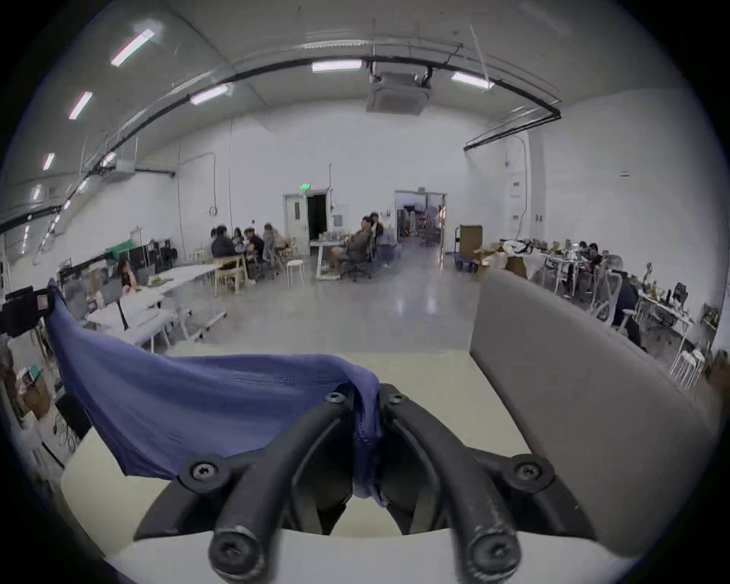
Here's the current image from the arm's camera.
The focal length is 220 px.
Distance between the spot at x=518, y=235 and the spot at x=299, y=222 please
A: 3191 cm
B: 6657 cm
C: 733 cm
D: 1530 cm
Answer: C
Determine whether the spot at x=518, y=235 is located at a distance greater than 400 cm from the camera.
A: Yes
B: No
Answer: A
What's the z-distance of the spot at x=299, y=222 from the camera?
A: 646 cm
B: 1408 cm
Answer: A
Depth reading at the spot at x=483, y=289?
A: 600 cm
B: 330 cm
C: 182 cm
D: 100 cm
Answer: D
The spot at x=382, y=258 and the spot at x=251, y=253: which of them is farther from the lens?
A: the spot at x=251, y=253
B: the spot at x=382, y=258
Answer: B
